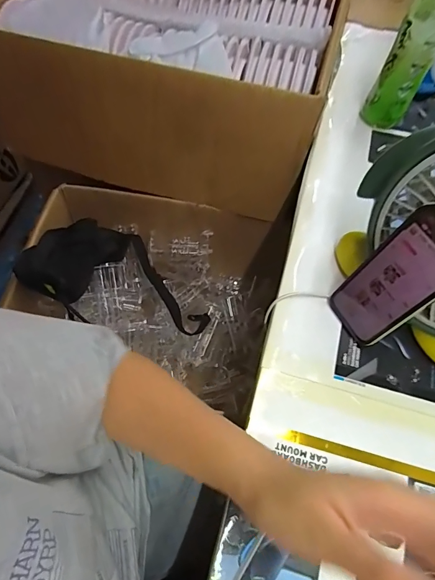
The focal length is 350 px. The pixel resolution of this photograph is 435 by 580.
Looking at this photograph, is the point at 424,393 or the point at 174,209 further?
the point at 174,209

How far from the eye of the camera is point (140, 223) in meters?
0.766

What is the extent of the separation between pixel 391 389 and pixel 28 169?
1467mm

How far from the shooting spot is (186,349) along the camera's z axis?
76.1 centimetres

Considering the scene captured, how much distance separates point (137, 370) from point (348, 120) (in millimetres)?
558

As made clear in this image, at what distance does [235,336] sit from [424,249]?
18.77 inches

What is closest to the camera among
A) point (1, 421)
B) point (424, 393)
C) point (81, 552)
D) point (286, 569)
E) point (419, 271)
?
point (1, 421)

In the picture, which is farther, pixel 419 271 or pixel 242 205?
pixel 242 205

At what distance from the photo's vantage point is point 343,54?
29.94 inches

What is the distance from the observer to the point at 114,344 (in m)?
0.337

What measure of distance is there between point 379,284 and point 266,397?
0.562 feet

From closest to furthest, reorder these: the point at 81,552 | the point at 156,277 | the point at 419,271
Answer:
the point at 81,552 → the point at 419,271 → the point at 156,277

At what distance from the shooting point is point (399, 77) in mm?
599

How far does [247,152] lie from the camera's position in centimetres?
64.1

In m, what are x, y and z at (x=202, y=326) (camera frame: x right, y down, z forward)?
(-0.037, 0.090, 0.745)

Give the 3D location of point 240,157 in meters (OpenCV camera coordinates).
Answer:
(0.031, -0.207, 0.654)

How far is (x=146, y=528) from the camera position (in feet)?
1.268

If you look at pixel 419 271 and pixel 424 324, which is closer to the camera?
pixel 419 271

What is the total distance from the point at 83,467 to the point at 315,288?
34.9 cm

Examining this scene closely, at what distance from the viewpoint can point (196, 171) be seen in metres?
0.763

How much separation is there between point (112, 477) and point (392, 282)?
1.319 ft

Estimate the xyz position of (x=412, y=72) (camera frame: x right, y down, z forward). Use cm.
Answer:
(26.1, -28.2, 59.2)

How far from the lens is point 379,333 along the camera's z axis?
16.26 inches
